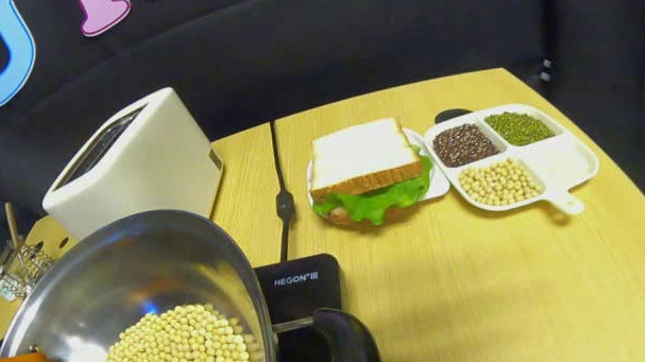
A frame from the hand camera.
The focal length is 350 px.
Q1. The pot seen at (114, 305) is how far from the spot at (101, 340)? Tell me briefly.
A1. About 4.1 cm apart.

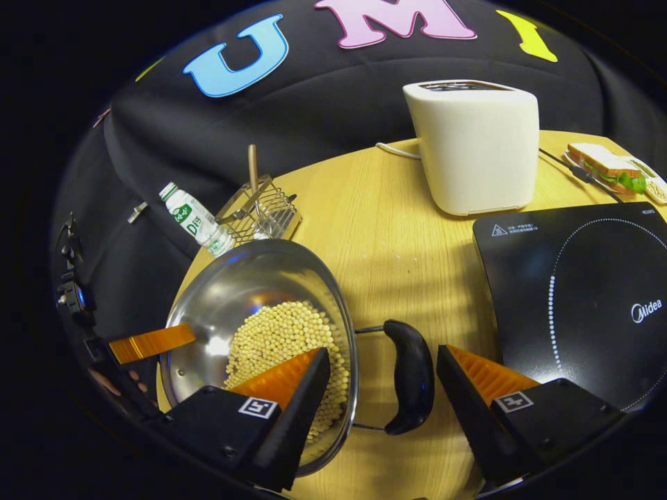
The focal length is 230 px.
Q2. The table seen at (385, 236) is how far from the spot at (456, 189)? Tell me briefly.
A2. About 10.5 cm apart.

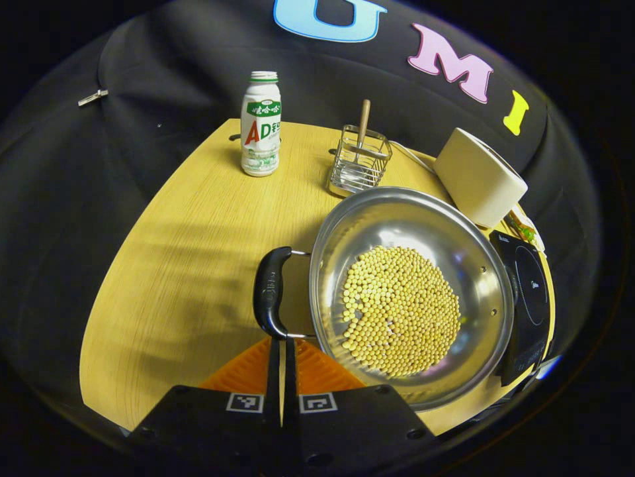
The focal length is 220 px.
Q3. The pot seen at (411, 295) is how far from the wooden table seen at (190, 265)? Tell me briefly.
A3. About 26.3 cm apart.

